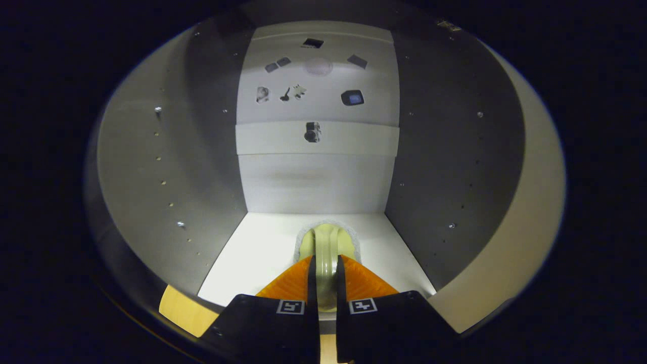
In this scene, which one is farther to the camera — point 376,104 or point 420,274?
point 376,104

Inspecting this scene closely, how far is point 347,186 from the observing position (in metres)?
0.357

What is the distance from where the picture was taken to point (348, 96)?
0.911 feet

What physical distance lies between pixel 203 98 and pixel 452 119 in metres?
0.353

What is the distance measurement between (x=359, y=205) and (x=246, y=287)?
30.0 cm

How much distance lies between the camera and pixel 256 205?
363mm

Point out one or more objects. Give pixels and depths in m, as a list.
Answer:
- shelf-like ledge (316,139): 0.312 m
- pale green cup (327,242): 0.160 m
- open cabinet (313,182): 0.349 m
- white floor (253,253): 0.234 m

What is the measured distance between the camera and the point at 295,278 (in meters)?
0.103

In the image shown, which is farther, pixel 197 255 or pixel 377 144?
pixel 377 144

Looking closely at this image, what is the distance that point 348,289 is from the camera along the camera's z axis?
88 mm

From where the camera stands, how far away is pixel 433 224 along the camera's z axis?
0.201 metres

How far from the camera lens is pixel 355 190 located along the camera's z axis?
361mm

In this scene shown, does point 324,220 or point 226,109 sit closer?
point 226,109

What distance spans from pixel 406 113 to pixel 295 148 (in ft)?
0.764

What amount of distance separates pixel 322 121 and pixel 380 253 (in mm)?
296

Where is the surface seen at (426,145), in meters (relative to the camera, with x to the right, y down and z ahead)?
(0.155, -0.076, 0.217)

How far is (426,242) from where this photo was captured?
21.2cm

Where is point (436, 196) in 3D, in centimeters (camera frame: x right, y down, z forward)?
(15.6, 1.4, 19.9)
